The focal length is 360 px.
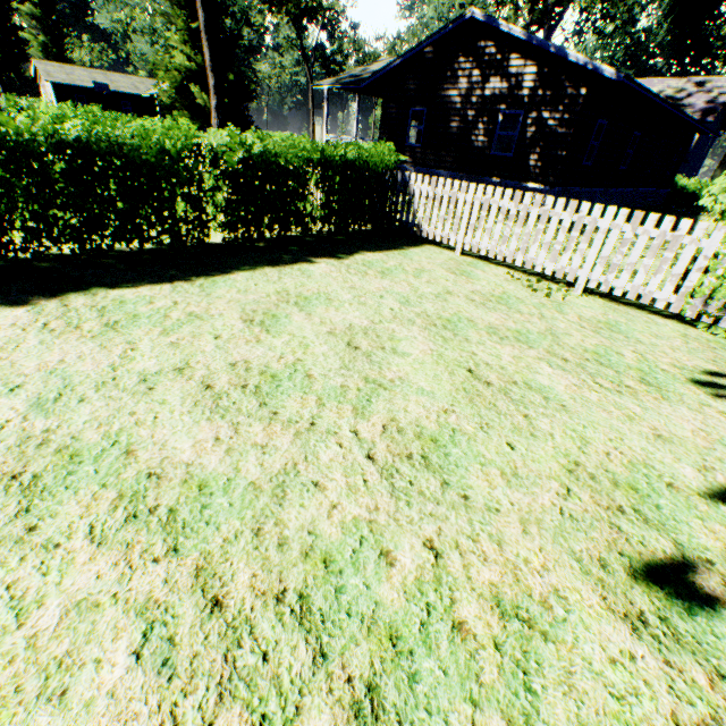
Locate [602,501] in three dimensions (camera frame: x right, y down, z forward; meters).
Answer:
(1.59, 0.92, 2.41)

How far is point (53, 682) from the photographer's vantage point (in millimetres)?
1398

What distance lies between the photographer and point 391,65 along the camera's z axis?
57.4ft

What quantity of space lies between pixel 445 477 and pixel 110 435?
232 centimetres

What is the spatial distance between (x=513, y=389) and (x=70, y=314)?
4683mm

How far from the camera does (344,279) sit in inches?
227

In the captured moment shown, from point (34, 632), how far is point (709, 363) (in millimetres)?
6360

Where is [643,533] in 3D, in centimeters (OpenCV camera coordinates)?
(172, 105, 223)

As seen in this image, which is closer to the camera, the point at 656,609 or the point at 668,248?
the point at 656,609

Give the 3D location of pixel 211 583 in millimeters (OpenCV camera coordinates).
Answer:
(-732, 1066, 1754)

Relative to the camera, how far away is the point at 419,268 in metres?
6.70

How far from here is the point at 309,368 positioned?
346cm

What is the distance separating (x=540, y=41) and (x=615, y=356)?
1461 cm

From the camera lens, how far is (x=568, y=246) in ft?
20.2

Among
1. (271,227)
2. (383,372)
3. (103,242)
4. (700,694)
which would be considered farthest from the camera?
(271,227)

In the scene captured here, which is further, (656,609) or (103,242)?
(103,242)

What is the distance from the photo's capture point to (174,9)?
76.3ft

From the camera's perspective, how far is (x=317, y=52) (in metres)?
52.3

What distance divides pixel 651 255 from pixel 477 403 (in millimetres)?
4378

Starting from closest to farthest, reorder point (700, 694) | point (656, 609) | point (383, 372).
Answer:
point (700, 694) → point (656, 609) → point (383, 372)

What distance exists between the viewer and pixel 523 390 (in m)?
3.48

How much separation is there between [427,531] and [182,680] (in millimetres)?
1305

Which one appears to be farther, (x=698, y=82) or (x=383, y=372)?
(x=698, y=82)
